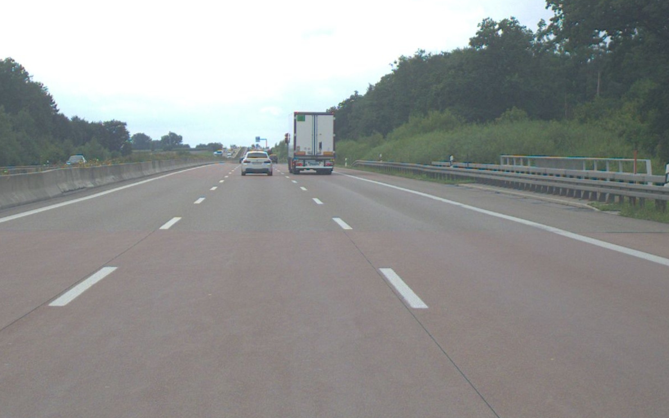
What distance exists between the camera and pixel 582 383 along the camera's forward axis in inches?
498

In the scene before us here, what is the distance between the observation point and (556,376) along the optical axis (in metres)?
13.2

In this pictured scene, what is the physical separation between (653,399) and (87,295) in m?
8.91

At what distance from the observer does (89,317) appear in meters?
17.3

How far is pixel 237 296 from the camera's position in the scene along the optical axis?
19909 mm

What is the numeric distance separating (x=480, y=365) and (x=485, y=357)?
436 millimetres

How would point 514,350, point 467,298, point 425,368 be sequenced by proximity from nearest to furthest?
point 425,368 → point 514,350 → point 467,298

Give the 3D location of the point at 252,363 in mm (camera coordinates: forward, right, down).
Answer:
(13769, -585, 1093)

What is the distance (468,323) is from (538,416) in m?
5.89

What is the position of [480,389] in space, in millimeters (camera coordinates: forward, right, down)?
(12460, 940, 1153)

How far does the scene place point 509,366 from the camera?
13.8 meters

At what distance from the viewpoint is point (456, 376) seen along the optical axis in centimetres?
1313

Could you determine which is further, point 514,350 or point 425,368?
point 514,350

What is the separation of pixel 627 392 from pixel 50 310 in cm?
735

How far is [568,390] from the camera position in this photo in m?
12.4

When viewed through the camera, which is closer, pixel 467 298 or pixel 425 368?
pixel 425 368

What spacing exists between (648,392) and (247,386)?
2.56m

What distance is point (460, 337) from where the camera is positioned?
51.6 feet

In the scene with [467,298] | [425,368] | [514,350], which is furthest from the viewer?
[467,298]

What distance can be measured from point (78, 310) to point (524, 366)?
18.7ft

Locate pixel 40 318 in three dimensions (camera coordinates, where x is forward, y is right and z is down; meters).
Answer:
(17.12, -2.62, 0.97)

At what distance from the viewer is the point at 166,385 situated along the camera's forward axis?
1245cm
